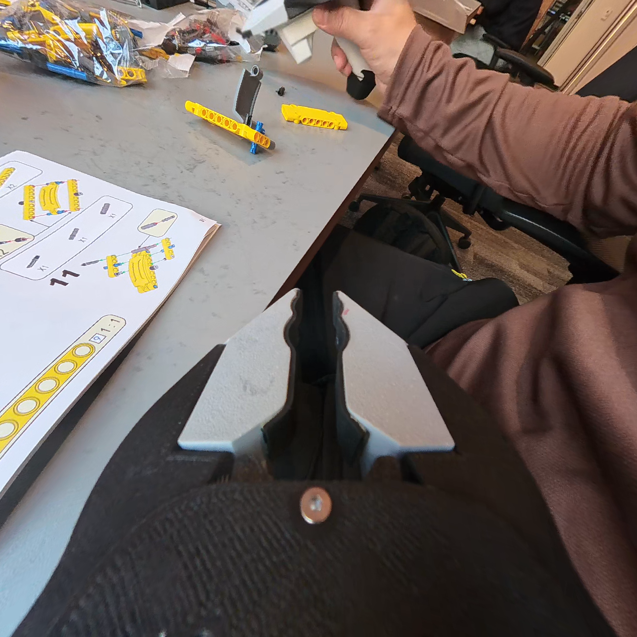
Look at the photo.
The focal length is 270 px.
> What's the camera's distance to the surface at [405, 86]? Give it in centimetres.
28.9 cm.
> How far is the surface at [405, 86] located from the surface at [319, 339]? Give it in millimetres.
290 mm.
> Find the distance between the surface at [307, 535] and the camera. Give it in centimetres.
4.6 cm.
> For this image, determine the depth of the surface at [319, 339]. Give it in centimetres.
29.3 cm.
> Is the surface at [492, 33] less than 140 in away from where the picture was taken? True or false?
True.
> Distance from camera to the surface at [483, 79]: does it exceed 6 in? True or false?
True.
